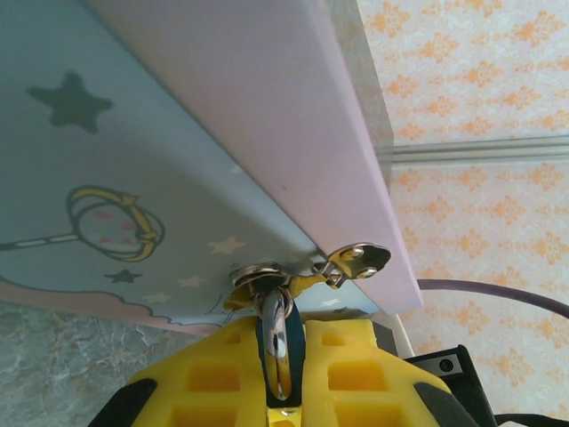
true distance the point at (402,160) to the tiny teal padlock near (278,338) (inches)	30.8
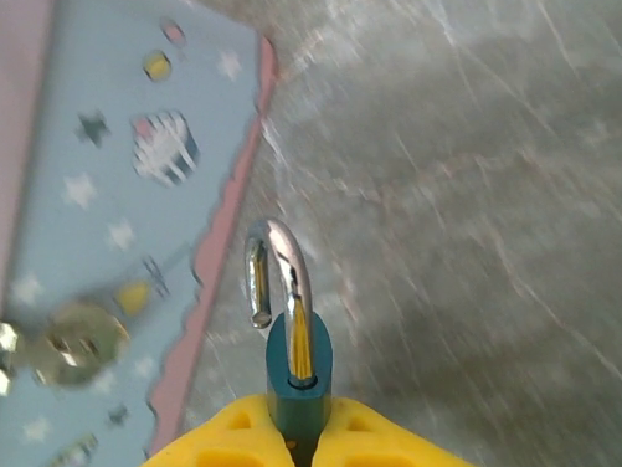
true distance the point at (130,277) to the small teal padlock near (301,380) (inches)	2.5
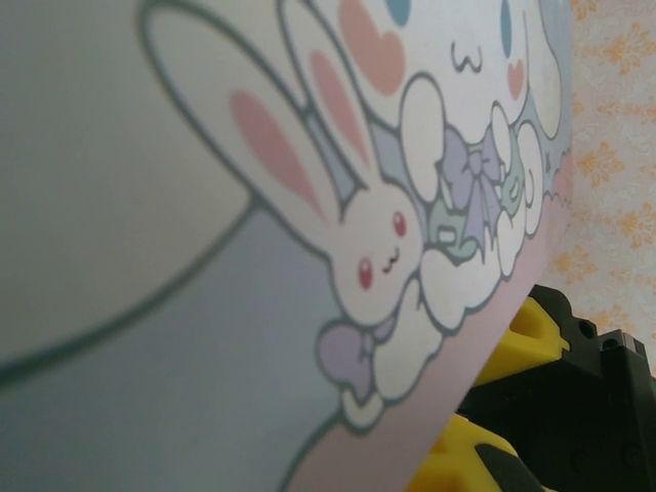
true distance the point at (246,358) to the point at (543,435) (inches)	5.2
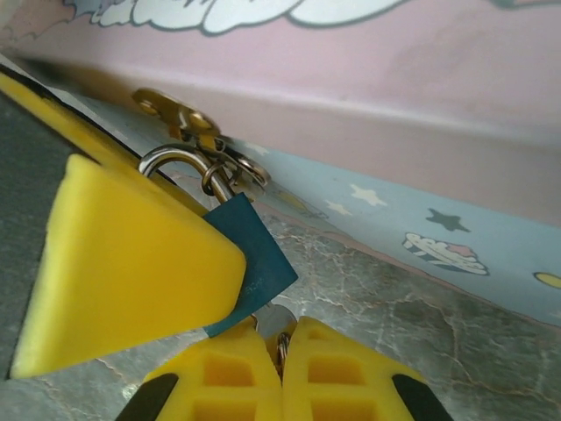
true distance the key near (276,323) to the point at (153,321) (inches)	1.4
